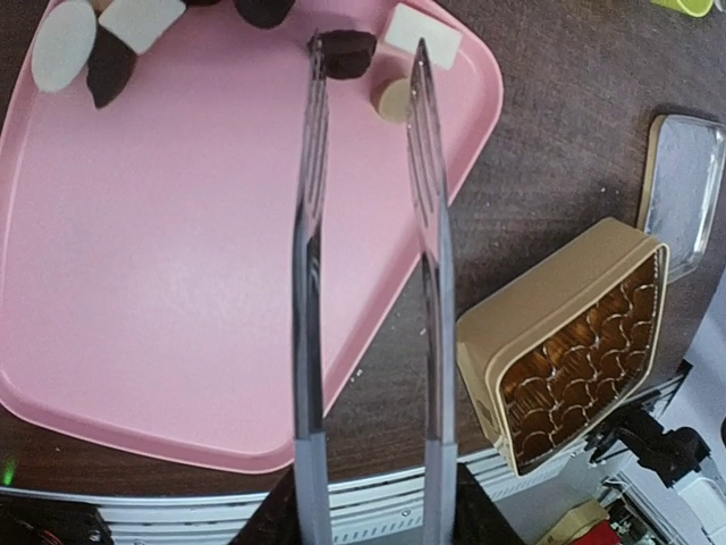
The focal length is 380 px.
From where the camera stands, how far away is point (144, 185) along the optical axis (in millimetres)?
152

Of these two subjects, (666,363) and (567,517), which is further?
(567,517)

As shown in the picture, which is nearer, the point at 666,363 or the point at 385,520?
the point at 385,520

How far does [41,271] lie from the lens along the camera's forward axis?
0.478 feet

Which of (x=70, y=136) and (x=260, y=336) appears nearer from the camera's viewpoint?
(x=70, y=136)

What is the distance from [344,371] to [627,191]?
273mm

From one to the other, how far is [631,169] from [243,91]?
29.7 cm

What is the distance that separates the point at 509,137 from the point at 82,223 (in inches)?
9.44

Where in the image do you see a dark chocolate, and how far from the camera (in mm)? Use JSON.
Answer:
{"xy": [346, 53], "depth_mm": 135}

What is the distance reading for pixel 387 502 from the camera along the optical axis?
0.346m

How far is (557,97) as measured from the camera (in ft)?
0.681

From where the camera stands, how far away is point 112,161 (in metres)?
0.141

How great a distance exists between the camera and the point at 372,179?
19.1 centimetres

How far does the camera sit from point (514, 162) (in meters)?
0.219

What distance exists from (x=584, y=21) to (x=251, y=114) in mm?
223

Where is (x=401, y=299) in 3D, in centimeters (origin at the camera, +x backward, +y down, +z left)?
(-23.5, 1.0, -1.7)

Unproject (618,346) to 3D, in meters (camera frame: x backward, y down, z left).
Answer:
(-0.285, 0.055, -0.215)

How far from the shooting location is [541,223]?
0.816 feet

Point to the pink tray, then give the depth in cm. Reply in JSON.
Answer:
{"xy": [171, 261], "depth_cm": 17.3}

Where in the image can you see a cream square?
(422, 34)
